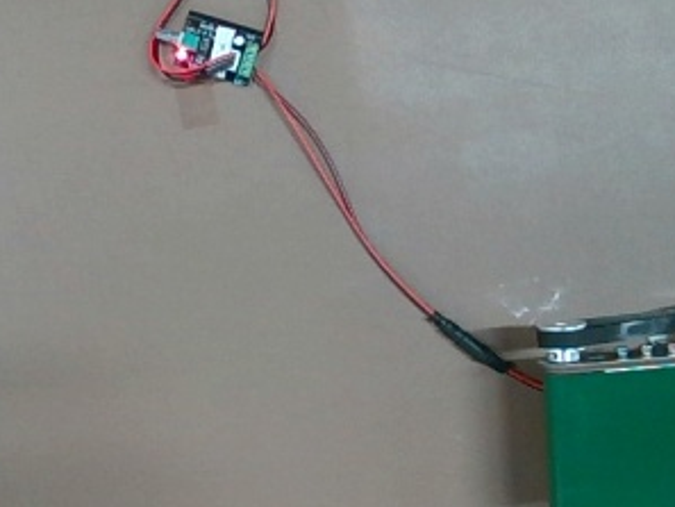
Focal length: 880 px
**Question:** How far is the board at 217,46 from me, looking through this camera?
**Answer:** The depth is 55.1cm.

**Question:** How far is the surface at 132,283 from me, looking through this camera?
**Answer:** The depth is 56.3cm.

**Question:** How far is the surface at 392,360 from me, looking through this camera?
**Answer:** The depth is 58.3cm.

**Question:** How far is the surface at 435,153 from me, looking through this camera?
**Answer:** The depth is 57.9cm.

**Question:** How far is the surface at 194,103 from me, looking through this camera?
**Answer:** The depth is 56.1cm.

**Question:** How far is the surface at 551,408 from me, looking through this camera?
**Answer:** The depth is 52.9cm.

